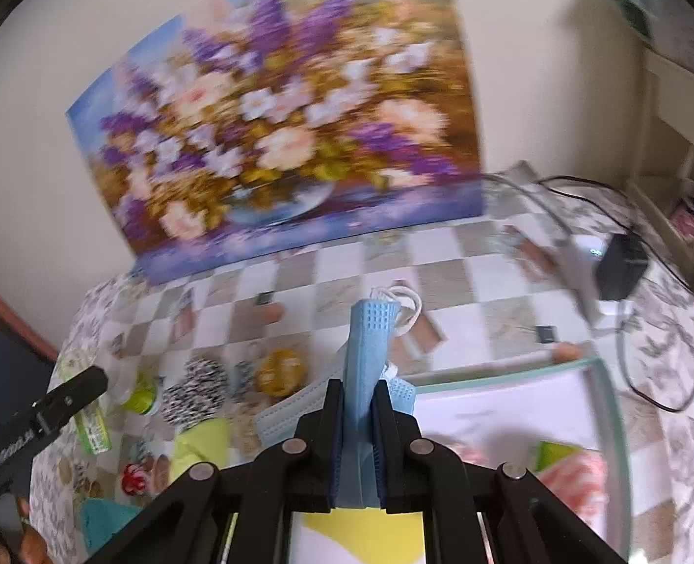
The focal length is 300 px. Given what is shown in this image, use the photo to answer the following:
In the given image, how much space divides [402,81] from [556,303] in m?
0.309

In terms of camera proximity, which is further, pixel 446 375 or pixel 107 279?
pixel 107 279

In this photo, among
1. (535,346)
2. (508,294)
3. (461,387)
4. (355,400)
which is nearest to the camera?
(355,400)

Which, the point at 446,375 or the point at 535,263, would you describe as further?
the point at 535,263

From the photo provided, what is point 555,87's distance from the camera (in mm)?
307

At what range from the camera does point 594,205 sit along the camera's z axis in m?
0.351

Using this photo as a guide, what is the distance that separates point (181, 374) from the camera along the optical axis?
1.169ft

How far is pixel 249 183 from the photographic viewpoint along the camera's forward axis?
0.385 meters

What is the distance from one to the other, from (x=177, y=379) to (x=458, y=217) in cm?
44.9

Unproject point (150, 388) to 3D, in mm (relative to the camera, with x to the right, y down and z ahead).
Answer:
(-261, 133, 317)

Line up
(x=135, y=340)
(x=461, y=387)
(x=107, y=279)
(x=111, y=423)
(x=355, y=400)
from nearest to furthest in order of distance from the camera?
(x=355, y=400) < (x=461, y=387) < (x=111, y=423) < (x=135, y=340) < (x=107, y=279)

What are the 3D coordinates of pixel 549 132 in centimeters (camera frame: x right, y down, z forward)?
(32.3, -25.3, 36.4)

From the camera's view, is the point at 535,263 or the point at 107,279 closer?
the point at 535,263

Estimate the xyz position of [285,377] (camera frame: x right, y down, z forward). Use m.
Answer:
(-0.064, 0.097, 0.294)

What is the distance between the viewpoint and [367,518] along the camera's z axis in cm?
16.8

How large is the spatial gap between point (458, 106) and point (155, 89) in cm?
40.1

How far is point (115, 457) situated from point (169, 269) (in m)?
0.339

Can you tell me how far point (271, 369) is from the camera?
0.305 m

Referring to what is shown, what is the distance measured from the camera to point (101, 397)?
36.1 cm

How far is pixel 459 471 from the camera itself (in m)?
0.057

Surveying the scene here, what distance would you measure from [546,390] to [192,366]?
1.230 feet

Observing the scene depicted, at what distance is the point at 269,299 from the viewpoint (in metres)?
0.392

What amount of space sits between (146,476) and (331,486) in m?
0.379
